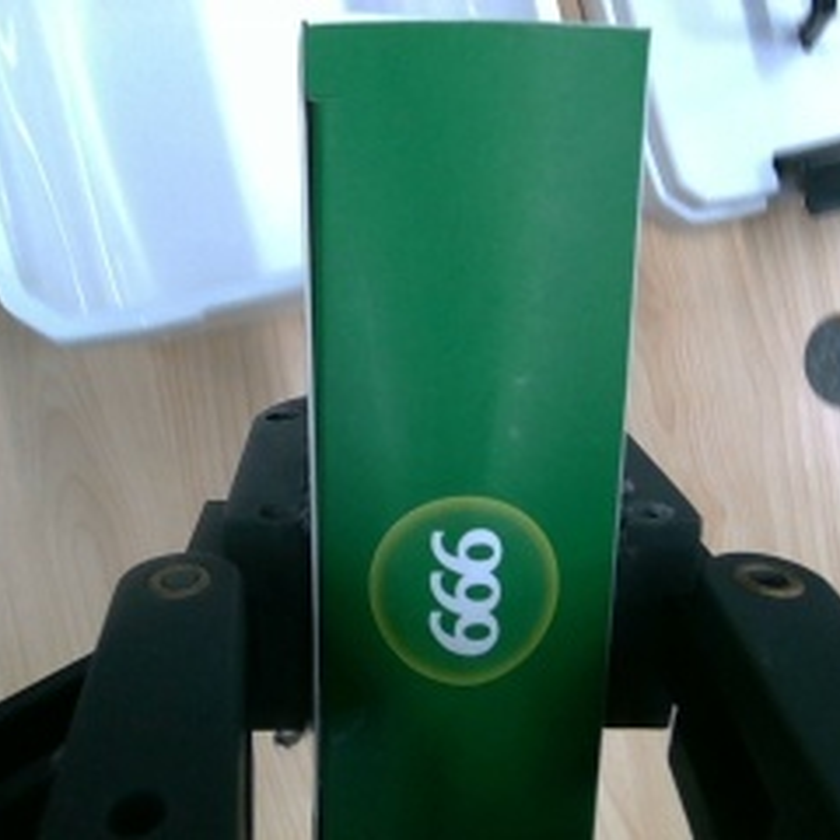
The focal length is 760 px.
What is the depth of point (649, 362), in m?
0.373
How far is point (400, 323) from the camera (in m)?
0.068
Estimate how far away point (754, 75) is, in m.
0.350
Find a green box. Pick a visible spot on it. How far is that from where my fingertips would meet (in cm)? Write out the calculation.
Where the fingertips would meet: at (426, 463), depth ≈ 11.2 cm
Green box: at (474, 117), depth ≈ 6.4 cm
Ahead = object depth − fingertip depth = 6.4 − 11.2 = -4.8 cm
Right of the fingertips ≈ 0.0 cm
Down from the fingertips ≈ -3.2 cm
Straight-line distance = √(ahead² + right² + down²) = √((-4.8)² + 0.0² + (-3.2)²) = 5.8 cm
